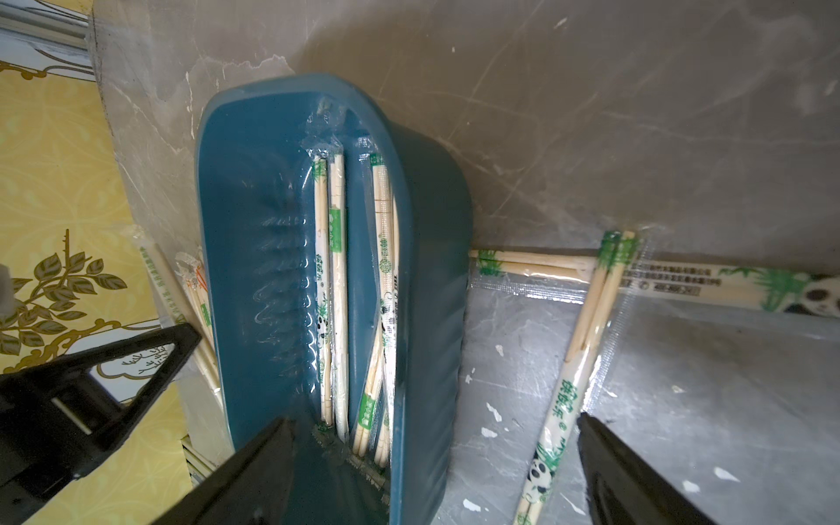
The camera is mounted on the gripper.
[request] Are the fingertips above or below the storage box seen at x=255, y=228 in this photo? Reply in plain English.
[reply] In the photo, the fingertips are below the storage box seen at x=255, y=228.
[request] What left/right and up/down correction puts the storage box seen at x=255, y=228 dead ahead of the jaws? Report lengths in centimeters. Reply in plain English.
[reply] The sideways and vertical offset from the gripper's axis to the storage box seen at x=255, y=228 is 11.1cm to the left and 2.1cm up.
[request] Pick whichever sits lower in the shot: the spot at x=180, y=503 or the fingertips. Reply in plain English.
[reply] The spot at x=180, y=503 is lower in the shot.
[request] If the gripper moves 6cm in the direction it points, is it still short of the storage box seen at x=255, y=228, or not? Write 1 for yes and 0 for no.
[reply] 1
